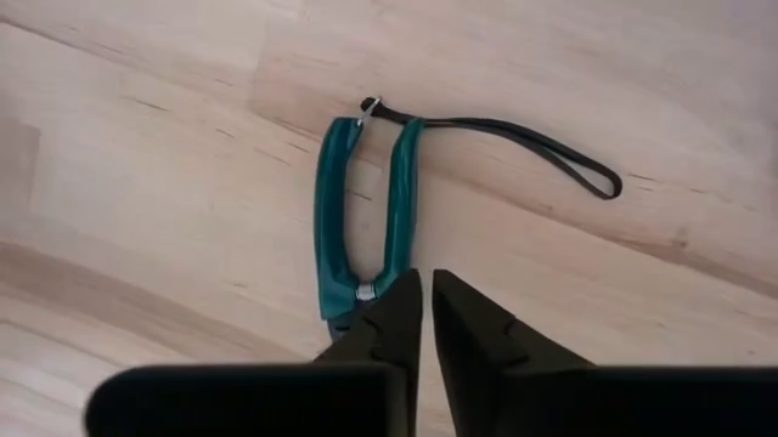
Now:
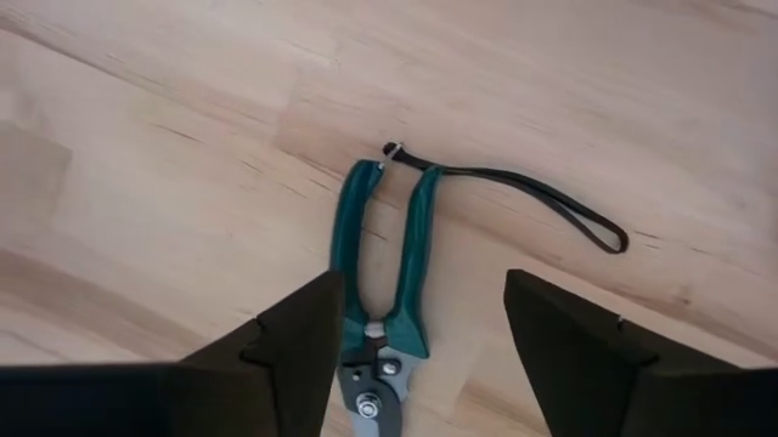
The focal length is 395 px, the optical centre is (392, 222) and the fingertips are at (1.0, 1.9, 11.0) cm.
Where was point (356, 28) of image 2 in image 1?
out of view
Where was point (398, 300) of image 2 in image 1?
[387, 263]
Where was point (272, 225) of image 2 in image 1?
[254, 193]
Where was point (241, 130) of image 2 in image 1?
[212, 96]
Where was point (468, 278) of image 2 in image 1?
[458, 234]
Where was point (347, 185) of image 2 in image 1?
[325, 146]
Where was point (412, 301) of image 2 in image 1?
[401, 261]
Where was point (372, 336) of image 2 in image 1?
[363, 299]
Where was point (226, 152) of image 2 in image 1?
[200, 121]
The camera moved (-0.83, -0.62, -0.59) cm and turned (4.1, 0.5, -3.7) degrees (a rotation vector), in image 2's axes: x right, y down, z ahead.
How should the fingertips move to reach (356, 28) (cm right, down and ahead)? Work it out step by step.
In image 1: out of view, so can't triangulate
Estimated depth ≈ 19.0 cm
Right of the camera = (x - centre x) × depth / focal length = (356 - 392) × 19.0 / 395 = -1.7 cm
Down from the camera = (y - centre y) × depth / focal length = (28 - 222) × 19.0 / 395 = -9.3 cm
From the fingertips = (right, down, depth) - fingertips = (-1.7, -9.3, 19.0) - (1.0, 1.9, 11.0) = (-2.7, -11.2, 8.0) cm
Between the fingers? no
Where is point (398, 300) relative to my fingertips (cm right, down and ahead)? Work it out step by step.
In image 1: (387, 263)
Lens distortion: small
With the camera's turn undone = (387, 263) rotated by (-4.1, -0.5, 3.7) degrees = (380, 291)
Parallax in x = 380 - 398 = -18 px
Pixels from centre = 380 - 392 = -12 px
Depth = (focal length × move right - pixels from centre × move ahead) / parallax = (395 × (-0.83) - (-12) × (-0.59)) / (-18) = (-327.85 - 7.08) / (-18) = -334.93 / (-18) = 18.6 cm
Right of the camera = (x - centre x) × depth / focal length = (398 - 392) × 18.6 / 395 = 0.3 cm
Down from the camera = (y - centre y) × depth / focal length = (300 - 222) × 18.6 / 395 = 3.7 cm
From the fingertips = (right, down, depth) - fingertips = (0.3, 3.7, 18.6) - (1.0, 1.9, 11.0) = (-0.7, 1.8, 7.6) cm
Between the fingers? no
